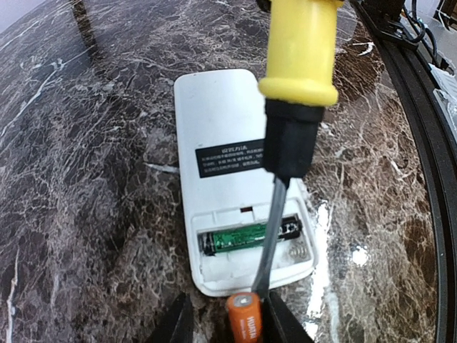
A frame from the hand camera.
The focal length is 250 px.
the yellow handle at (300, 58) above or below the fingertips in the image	above
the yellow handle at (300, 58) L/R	right
